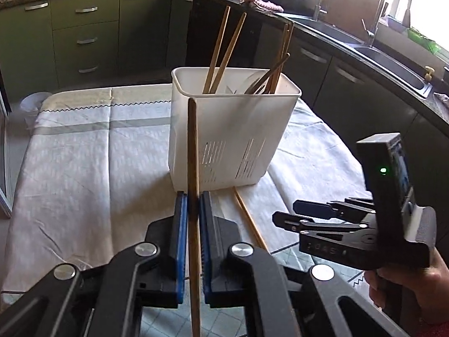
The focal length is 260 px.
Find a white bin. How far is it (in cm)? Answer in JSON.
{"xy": [241, 129], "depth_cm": 28.6}
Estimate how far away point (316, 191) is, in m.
0.376
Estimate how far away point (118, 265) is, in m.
0.070
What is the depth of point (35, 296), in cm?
5.2
